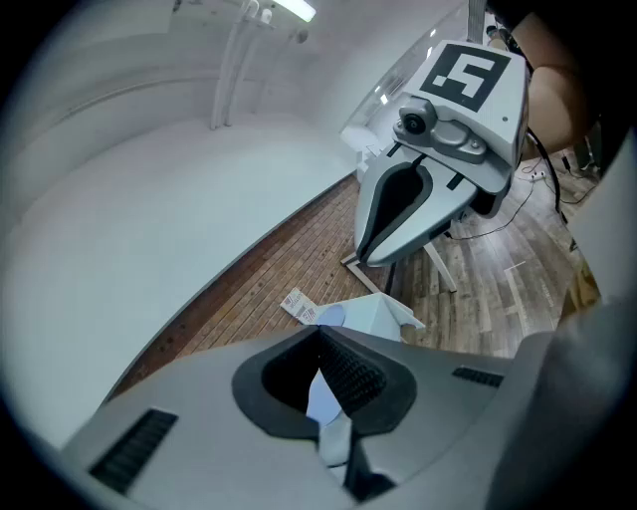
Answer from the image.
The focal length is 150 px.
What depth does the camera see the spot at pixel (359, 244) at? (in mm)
120 millimetres.
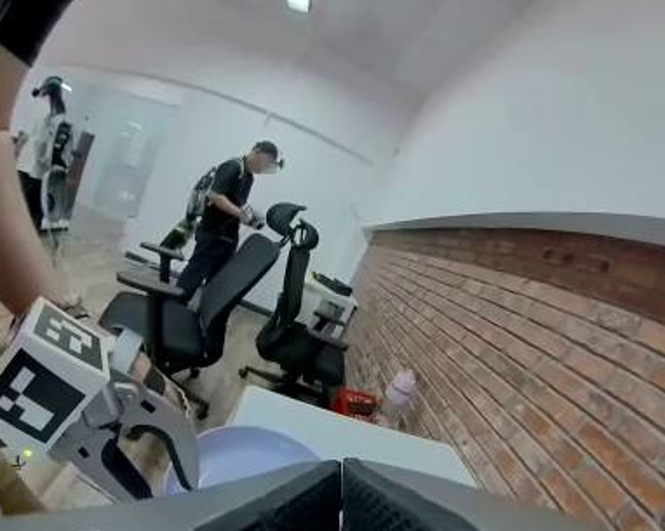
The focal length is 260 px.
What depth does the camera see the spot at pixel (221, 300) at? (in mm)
1243 millimetres.
